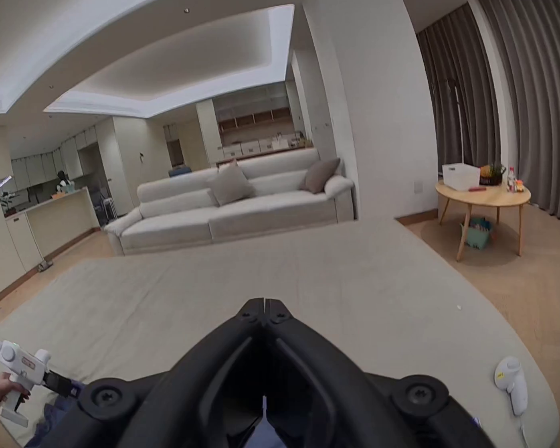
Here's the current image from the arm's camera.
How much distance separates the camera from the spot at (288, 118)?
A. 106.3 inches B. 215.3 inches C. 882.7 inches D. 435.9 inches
B.

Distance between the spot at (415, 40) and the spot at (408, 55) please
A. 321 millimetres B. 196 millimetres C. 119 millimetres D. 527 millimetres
B.

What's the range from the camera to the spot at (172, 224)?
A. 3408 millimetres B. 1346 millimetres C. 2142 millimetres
C.

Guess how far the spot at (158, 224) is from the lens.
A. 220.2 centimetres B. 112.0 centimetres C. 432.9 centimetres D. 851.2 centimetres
A.

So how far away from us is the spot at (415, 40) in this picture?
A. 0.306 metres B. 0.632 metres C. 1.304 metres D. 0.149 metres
C.

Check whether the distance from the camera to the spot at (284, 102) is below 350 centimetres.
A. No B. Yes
A.

